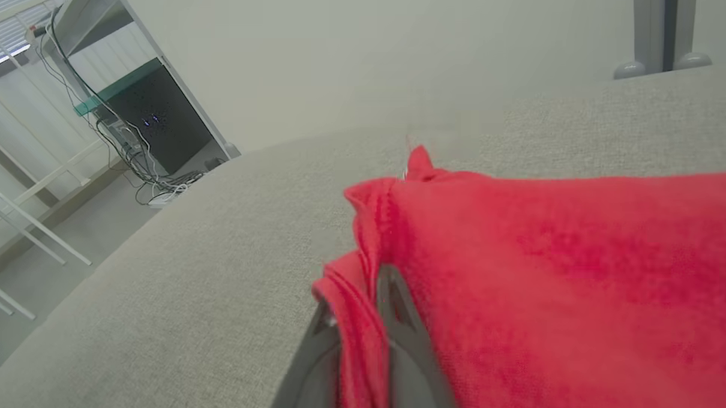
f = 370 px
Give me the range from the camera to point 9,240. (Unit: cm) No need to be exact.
226 centimeters
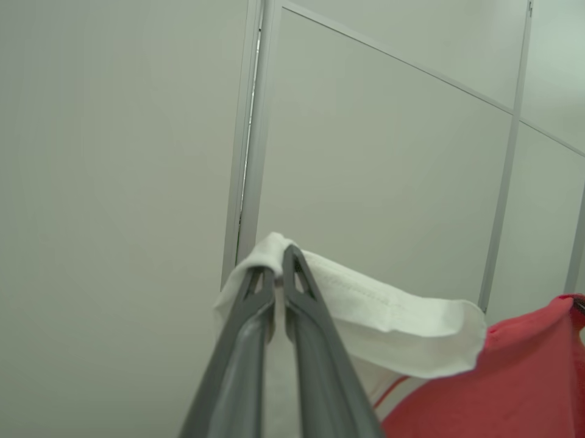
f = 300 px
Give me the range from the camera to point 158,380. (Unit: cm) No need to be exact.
60 centimeters
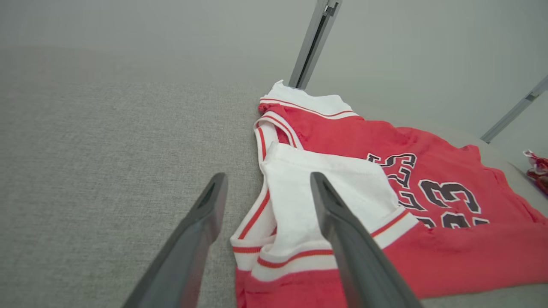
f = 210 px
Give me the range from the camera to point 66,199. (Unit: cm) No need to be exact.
13 centimeters
